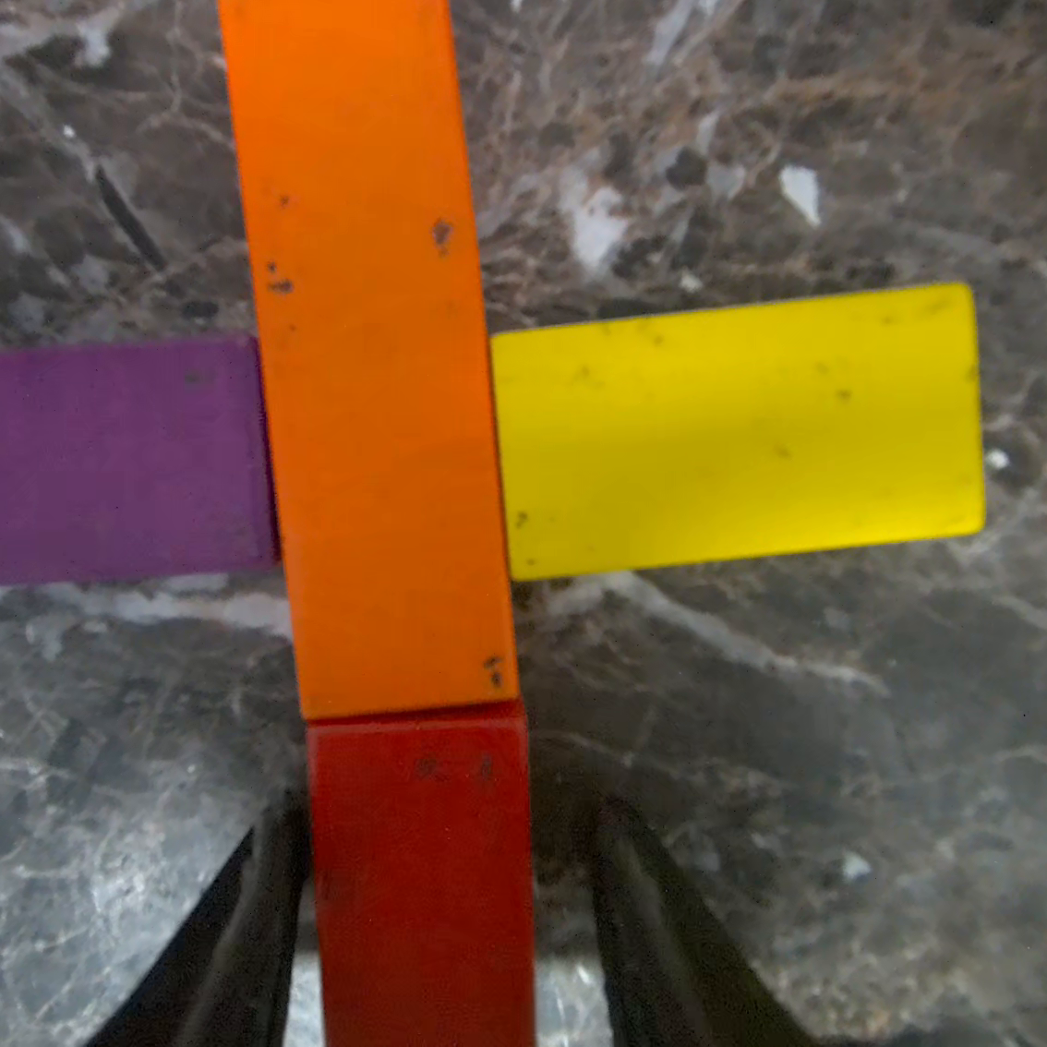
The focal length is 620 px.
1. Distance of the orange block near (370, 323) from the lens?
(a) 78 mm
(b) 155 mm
a
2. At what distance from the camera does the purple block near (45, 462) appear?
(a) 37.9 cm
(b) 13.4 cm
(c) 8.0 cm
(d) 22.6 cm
c
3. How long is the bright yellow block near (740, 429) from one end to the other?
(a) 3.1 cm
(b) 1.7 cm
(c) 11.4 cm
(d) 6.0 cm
d
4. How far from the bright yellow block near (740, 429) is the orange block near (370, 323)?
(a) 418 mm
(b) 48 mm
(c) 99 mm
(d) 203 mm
b
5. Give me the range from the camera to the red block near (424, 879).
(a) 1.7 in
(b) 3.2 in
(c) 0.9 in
b
